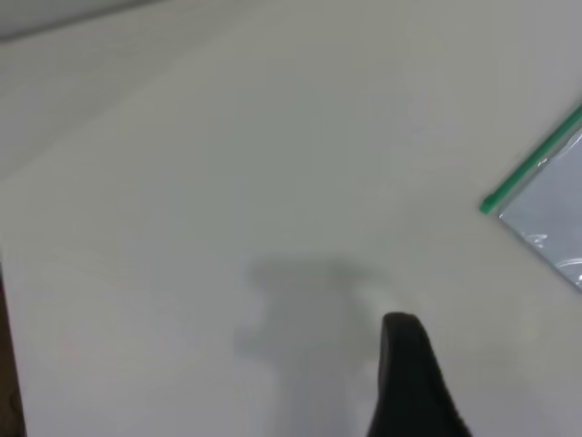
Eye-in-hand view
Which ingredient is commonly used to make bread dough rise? Yeast
Let me know the depth of the point at <205, 243>. Report lengths in cm. approx. 60.8 centimetres
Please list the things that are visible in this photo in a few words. Pale surface, clear pouch with green strip, black gripper finger
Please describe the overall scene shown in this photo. The photo shows a mostly bare, pale surface with soft shadows across it. A clear plastic pouch with a green strip along one edge is partly visible at the right, and a black gripper finger extends in from the bottom. A narrow brown area appears at the left edge, and a grey area is visible at the top left.
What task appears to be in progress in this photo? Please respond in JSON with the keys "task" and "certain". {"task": "possibly approaching or handling a clear plastic pouch with a green strip", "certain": false}
